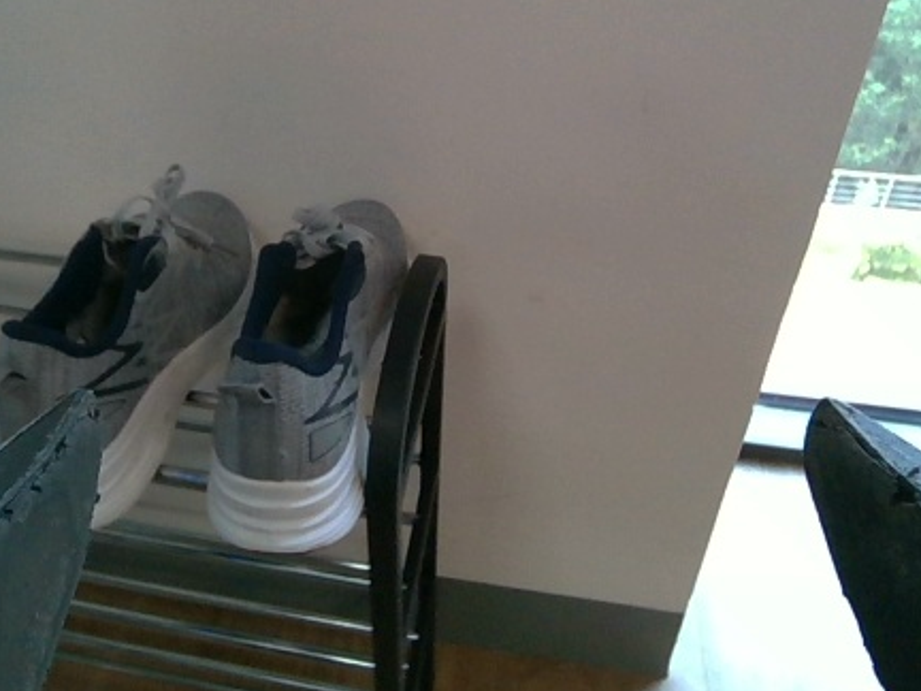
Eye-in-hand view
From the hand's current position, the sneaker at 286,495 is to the left.
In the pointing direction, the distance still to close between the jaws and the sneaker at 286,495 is 23.7 centimeters.
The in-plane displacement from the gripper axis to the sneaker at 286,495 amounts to 5.9 centimeters to the left and 27.2 centimeters down.
